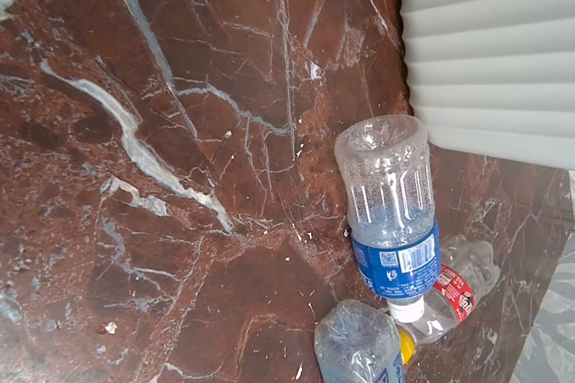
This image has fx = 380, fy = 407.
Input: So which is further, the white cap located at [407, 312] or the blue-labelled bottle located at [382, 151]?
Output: The white cap.
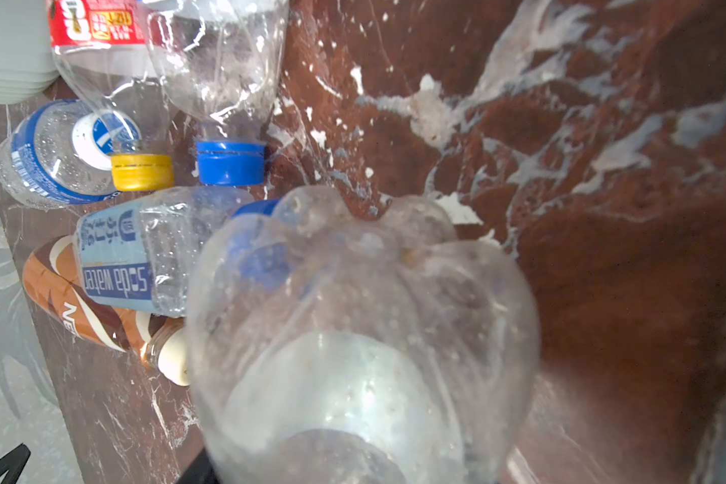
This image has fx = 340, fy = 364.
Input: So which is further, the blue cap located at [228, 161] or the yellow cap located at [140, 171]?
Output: The yellow cap.
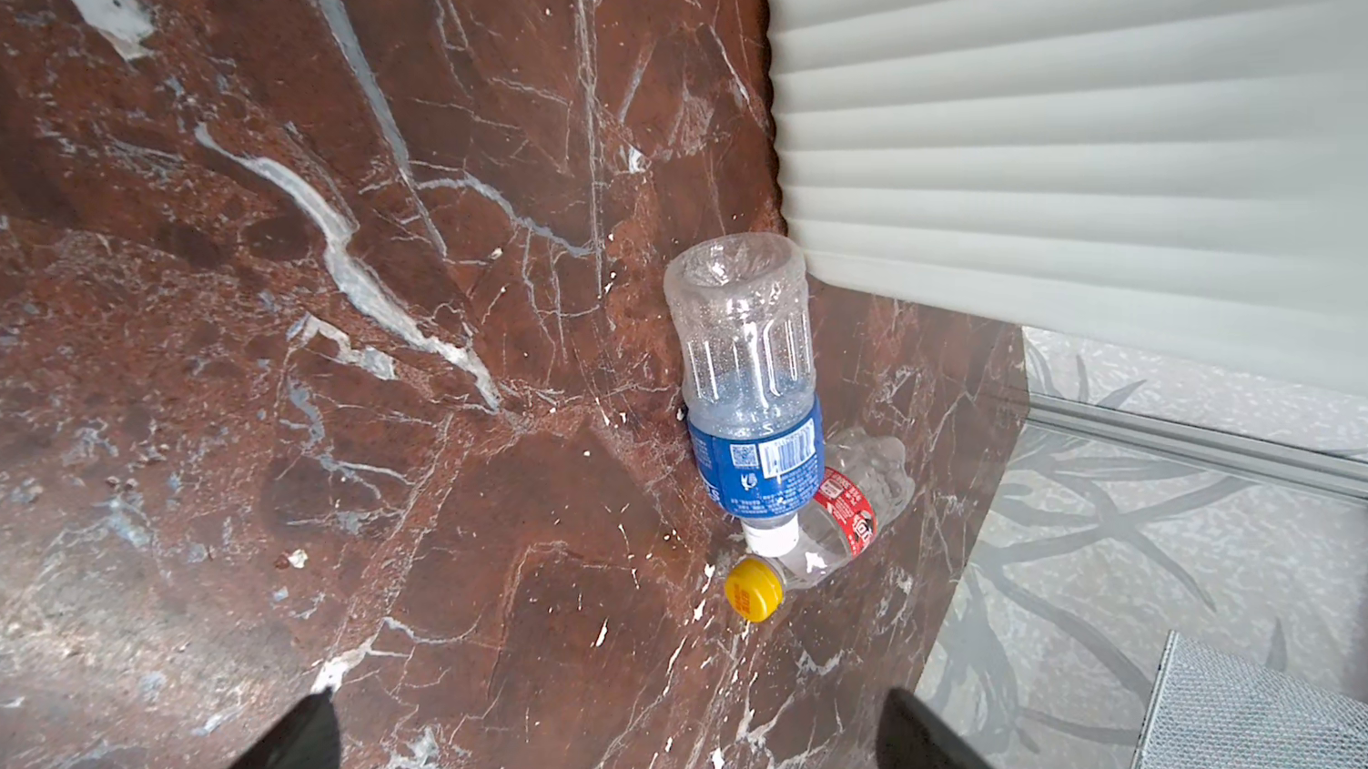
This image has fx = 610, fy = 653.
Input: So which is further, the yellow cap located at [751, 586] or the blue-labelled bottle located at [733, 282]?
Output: The yellow cap.
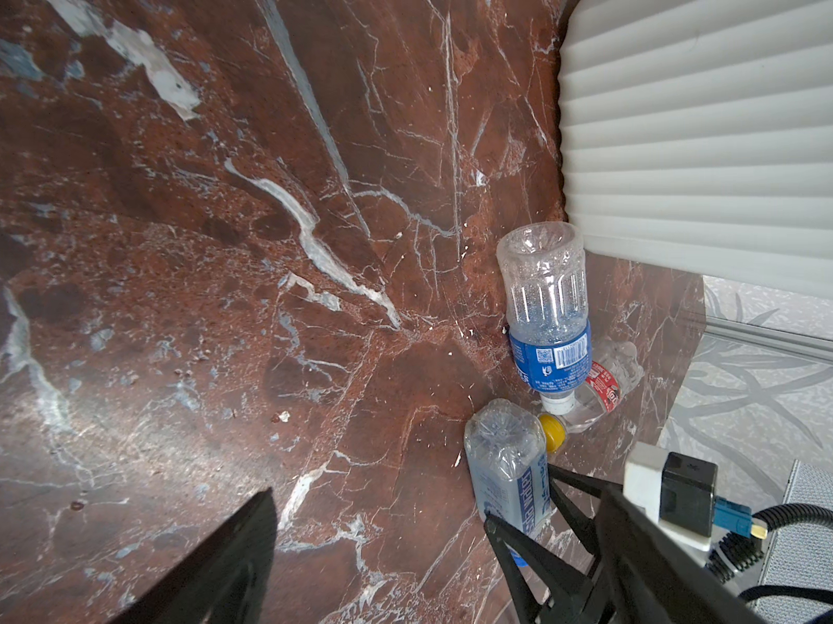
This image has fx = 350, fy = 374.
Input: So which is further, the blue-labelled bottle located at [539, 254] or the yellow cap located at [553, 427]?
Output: The yellow cap.
